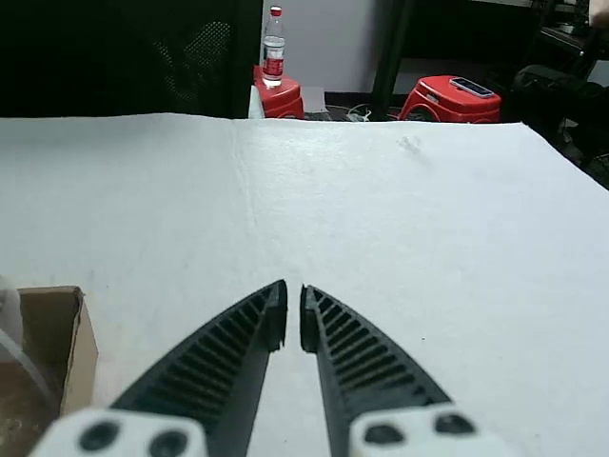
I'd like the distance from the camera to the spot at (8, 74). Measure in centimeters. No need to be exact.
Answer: That's 45 cm.
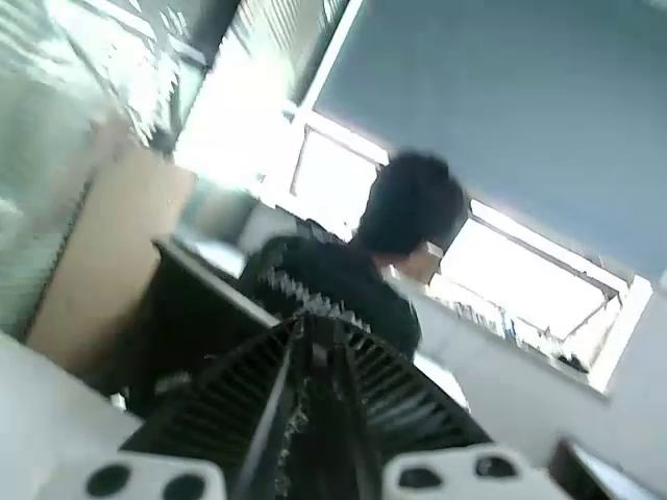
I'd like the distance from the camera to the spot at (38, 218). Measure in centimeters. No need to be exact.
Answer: That's 105 cm.
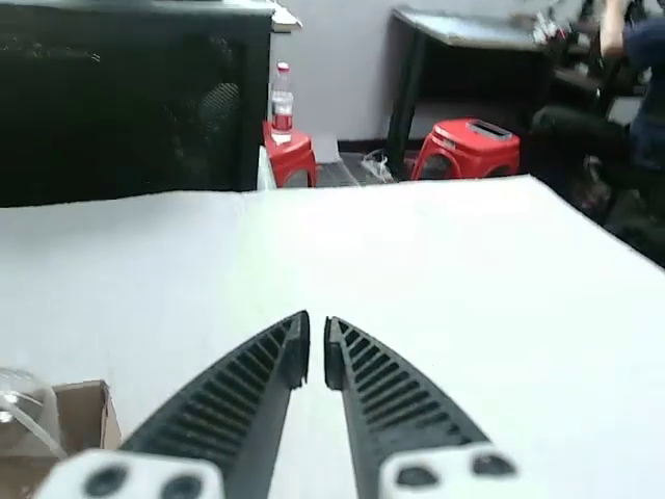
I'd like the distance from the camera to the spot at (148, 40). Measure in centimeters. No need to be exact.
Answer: That's 42 cm.
